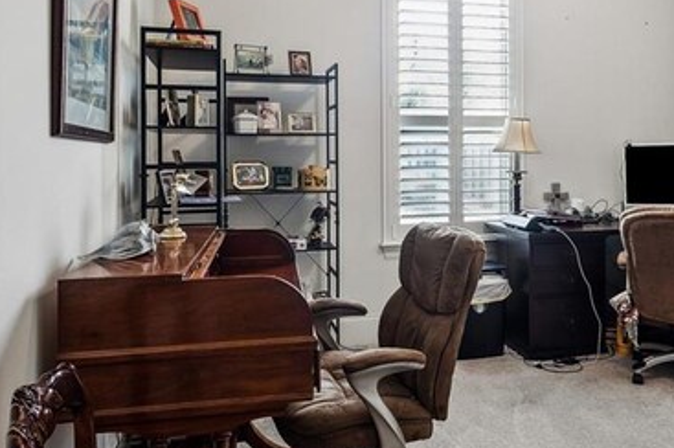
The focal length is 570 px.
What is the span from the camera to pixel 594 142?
4.04 meters

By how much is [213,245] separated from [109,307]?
668mm

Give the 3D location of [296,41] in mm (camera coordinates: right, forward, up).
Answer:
(-251, 3554, 1168)

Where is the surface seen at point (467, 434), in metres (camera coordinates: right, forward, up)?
(0.60, 2.67, -0.95)

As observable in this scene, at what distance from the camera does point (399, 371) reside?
182 centimetres

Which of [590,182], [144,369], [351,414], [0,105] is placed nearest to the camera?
[0,105]

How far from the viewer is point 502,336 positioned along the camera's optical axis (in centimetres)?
364

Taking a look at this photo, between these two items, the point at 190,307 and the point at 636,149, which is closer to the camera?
the point at 190,307

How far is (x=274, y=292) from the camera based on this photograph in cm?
145

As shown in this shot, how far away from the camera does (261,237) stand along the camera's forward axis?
8.35ft

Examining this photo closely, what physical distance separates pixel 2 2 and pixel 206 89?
219cm

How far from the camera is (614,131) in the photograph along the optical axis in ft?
13.3

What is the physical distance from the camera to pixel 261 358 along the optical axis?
145 cm

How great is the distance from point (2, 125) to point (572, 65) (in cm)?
380

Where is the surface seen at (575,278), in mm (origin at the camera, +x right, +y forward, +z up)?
(1497, 3485, -334)

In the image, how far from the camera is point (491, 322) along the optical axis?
361cm

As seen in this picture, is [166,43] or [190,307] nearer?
[190,307]

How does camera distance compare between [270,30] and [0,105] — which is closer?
[0,105]

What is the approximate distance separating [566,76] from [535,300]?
5.55ft

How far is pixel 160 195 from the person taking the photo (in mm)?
2814

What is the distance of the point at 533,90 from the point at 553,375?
1940 millimetres

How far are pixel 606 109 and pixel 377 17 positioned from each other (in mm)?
1881

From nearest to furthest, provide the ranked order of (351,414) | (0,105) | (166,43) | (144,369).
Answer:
(0,105)
(144,369)
(351,414)
(166,43)
